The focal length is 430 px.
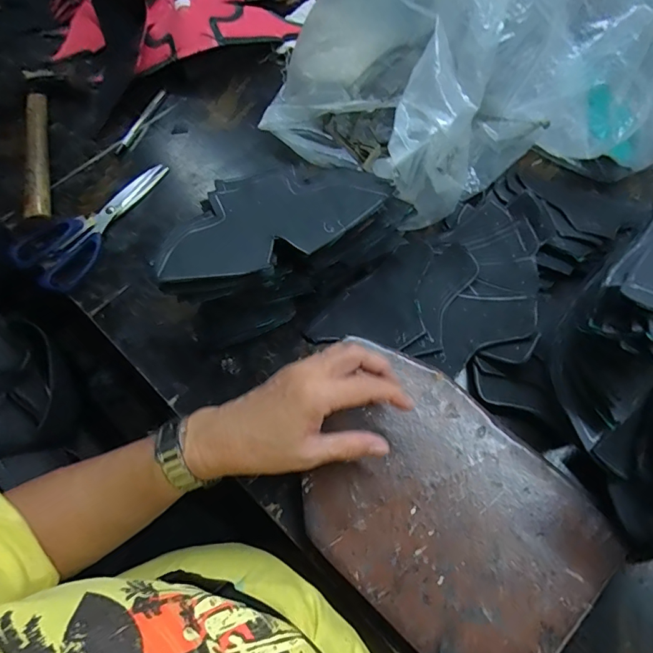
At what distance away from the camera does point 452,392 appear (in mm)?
376

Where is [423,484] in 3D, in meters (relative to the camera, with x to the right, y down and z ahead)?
(0.078, 0.128, 0.348)

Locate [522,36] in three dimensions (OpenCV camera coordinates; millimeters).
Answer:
(163, -240, 357)

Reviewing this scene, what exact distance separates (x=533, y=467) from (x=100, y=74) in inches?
27.67

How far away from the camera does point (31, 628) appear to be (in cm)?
20.3

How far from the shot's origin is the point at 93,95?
1.881ft

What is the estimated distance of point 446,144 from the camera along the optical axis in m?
0.359

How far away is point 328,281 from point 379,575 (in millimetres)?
255

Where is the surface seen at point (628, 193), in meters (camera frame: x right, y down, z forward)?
(0.336, -0.148, 0.479)

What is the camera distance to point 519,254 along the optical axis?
398 mm

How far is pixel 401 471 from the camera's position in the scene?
35.3 cm

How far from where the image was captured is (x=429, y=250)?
41.3cm

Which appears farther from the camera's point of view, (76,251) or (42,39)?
(42,39)

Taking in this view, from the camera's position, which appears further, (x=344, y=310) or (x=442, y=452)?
(x=344, y=310)

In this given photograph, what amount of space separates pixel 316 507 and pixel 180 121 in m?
0.485

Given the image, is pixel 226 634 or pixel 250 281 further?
pixel 250 281

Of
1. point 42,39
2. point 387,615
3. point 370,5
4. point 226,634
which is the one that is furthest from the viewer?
point 42,39

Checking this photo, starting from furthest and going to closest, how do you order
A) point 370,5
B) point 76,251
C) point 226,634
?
1. point 76,251
2. point 370,5
3. point 226,634

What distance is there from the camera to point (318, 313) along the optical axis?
0.428 metres

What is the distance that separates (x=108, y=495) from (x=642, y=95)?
558 mm

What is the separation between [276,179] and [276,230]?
2.18 inches

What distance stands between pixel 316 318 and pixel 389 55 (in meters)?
0.301

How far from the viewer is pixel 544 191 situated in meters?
0.463
